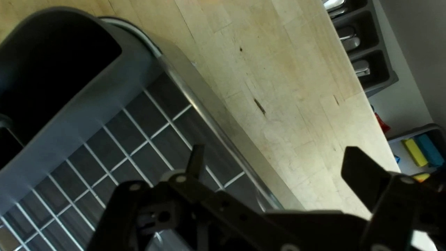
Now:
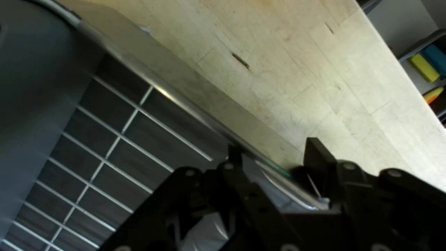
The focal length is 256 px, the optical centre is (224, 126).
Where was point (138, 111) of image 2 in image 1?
[169, 124]
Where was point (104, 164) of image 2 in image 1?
[127, 159]
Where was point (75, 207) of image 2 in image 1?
[89, 190]
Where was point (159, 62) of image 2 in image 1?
[202, 94]
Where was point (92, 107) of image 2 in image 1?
[134, 112]
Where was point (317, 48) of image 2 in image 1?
[323, 113]
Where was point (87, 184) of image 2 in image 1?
[107, 173]
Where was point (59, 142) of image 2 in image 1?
[97, 133]
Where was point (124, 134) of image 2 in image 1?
[152, 139]
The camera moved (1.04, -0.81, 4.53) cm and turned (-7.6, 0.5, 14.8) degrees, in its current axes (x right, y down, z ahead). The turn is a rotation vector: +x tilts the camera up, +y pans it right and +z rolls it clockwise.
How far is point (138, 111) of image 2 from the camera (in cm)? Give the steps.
Same point in image 1: (169, 124)
Lens distortion: small
Without the rotation = (169, 124) rotated by (7.6, -0.5, -14.8) degrees = (163, 105)
Parallax in x = 163 − 138 = 25 px
Pixels from centre = 163 − 224 = -61 px
Depth = (focal length × move right − pixels from centre × move ahead) ÷ parallax = (256 × 1.04 − (-61) × 4.53) ÷ 25 = (266.24 − (-276.33)) ÷ 25 = 542.57 ÷ 25 = 21.7 cm
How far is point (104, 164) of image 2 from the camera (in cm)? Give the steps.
Same point in image 1: (127, 159)
Lens distortion: small
Without the rotation = (127, 159) rotated by (7.6, -0.5, -14.8) degrees = (133, 149)
Parallax in x = 133 − 104 = 29 px
Pixels from centre = 133 − 224 = -91 px
Depth = (focal length × move right − pixels from centre × move ahead) ÷ parallax = (256 × 1.04 − (-91) × 4.53) ÷ 29 = (266.24 − (-412.23)) ÷ 29 = 678.47 ÷ 29 = 23.4 cm
